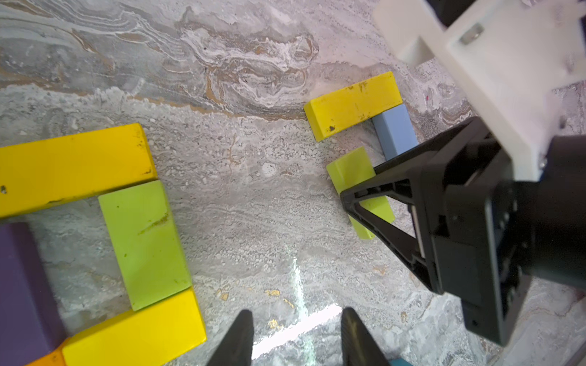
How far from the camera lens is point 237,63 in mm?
176

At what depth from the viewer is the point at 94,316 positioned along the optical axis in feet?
0.442

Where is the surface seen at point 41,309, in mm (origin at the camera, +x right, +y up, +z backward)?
(-119, -57, -117)

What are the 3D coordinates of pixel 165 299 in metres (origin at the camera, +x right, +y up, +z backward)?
(-0.071, -0.060, -0.136)

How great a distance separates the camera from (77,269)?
0.438ft

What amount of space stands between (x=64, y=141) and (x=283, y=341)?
17.2 centimetres

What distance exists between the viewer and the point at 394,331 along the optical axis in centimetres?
21.0

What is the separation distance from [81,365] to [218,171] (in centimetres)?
11.4

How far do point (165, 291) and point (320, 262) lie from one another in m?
0.106

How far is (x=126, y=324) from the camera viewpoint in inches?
5.02

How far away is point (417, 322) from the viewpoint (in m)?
0.220

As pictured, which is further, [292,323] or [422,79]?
[422,79]

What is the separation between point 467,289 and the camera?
96 mm

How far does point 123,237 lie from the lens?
0.130 m

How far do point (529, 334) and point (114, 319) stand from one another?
1.380 ft

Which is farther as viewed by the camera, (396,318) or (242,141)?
(396,318)

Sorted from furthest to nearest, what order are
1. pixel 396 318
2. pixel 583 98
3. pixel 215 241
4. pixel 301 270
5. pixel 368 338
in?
pixel 583 98, pixel 396 318, pixel 301 270, pixel 215 241, pixel 368 338

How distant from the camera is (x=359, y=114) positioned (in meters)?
0.195

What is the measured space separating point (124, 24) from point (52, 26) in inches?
1.38

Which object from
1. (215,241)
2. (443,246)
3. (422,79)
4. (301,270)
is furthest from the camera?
(422,79)

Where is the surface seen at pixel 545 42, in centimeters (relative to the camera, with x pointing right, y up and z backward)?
(9.2, 4.8, -8.6)

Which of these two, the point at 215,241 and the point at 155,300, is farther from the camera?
the point at 215,241

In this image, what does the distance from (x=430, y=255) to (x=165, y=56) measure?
0.618 ft
